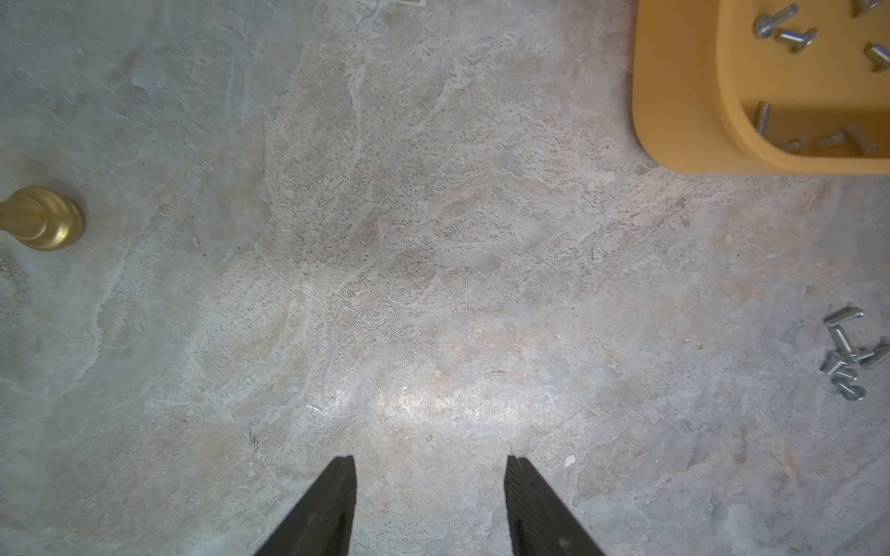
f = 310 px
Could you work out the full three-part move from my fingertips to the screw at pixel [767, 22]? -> Move 190 mm to the right, 136 mm up and 160 mm forward.
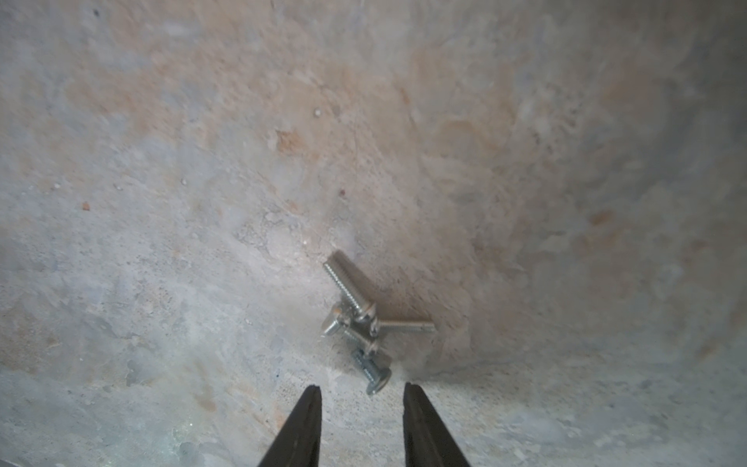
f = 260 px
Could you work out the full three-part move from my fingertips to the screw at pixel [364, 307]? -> Move 0 mm to the left, 30 mm up and 10 mm forward.
